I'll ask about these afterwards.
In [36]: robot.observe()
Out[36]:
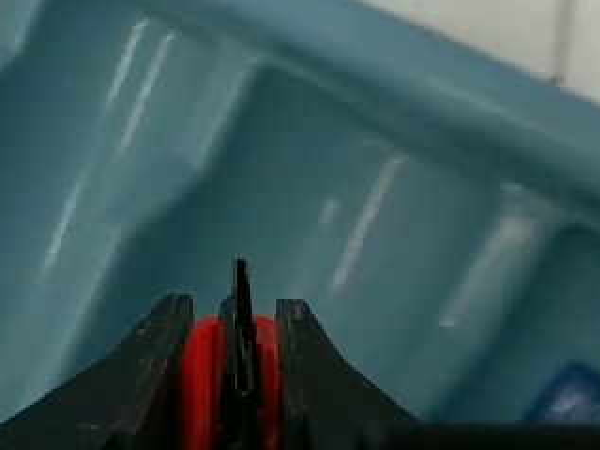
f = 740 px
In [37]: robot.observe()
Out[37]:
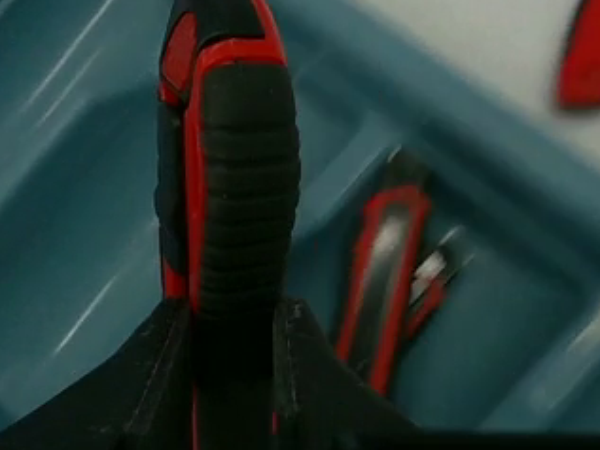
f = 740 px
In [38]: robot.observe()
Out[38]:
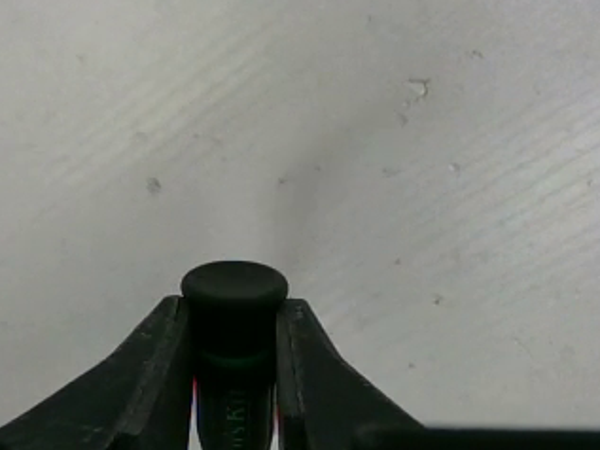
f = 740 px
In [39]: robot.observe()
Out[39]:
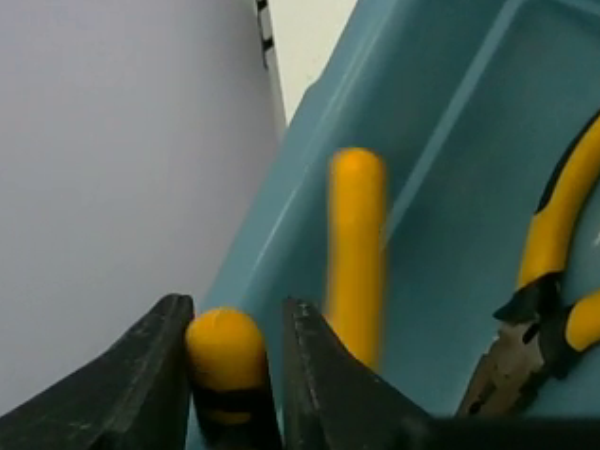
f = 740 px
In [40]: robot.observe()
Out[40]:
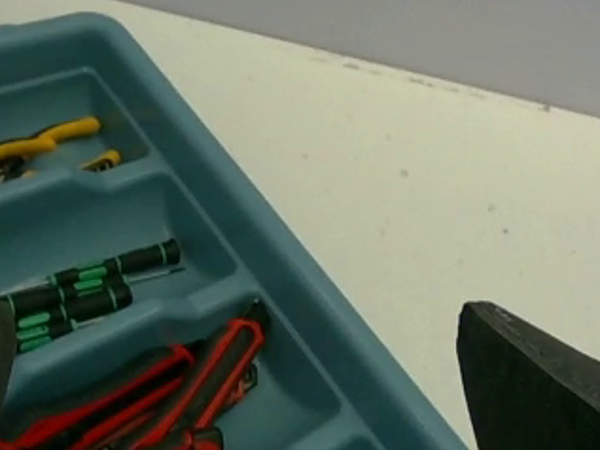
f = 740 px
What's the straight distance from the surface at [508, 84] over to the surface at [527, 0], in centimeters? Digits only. 10.7
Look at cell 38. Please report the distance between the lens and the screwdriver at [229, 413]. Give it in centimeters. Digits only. 13.9
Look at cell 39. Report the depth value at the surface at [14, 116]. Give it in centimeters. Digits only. 34.1
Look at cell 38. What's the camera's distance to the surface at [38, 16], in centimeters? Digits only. 18.2
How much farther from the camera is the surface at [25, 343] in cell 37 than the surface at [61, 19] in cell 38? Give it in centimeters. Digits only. 21.0
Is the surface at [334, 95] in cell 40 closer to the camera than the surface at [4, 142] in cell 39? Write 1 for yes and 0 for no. 0
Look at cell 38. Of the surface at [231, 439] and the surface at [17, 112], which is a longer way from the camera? surface at [17, 112]
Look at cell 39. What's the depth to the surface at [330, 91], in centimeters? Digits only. 23.2
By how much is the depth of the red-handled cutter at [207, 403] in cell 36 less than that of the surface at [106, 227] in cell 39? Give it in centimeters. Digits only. 25.1
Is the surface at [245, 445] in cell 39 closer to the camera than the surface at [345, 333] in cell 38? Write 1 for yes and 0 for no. 1
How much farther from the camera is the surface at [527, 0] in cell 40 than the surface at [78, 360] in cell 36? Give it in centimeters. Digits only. 47.7
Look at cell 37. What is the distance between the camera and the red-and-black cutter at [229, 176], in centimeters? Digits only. 11.4
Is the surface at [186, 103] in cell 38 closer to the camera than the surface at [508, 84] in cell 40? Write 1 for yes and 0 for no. 1
